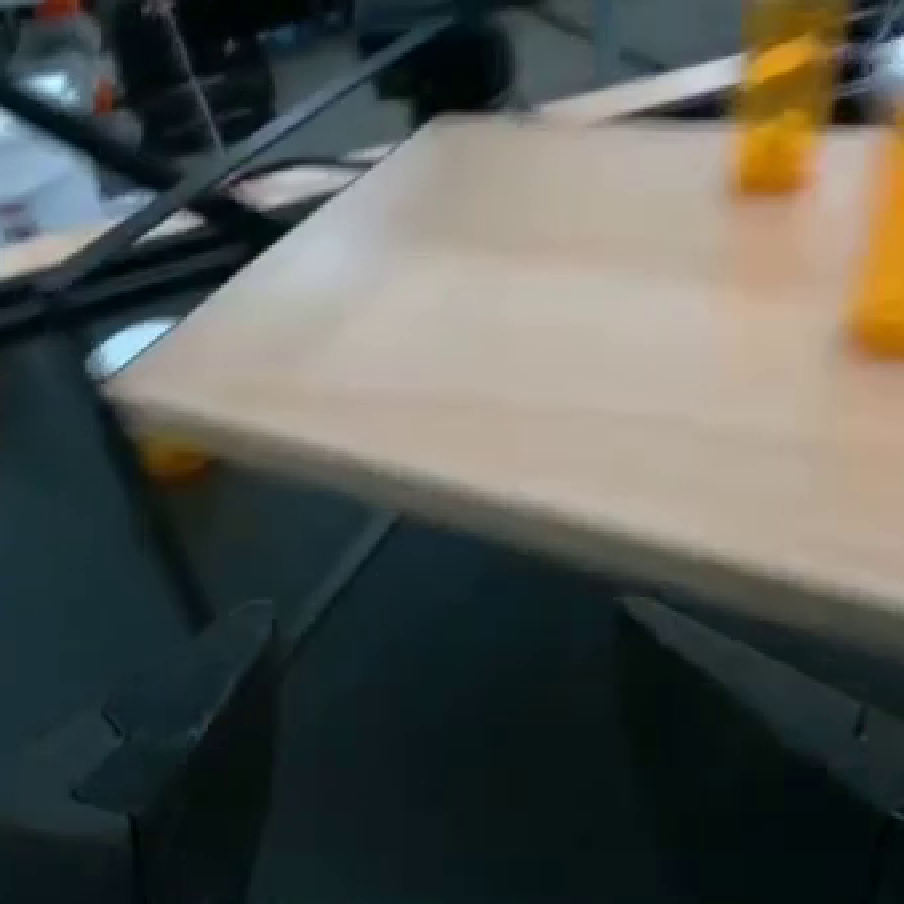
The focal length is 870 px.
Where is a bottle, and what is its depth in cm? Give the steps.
Position in the image: (774, 97)
Endpoints: (741, 92), (834, 100)
Span in the image = sqrt((834 - 741)**2 + (100 - 92)**2) = 93 px
Real span ~ 2.4 cm
Distance from the camera = focal length * real span / span in the image = 870 * 2.4 / 93 = 22.5 cm
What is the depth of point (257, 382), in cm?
22.2
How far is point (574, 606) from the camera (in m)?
0.336
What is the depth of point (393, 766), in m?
0.297
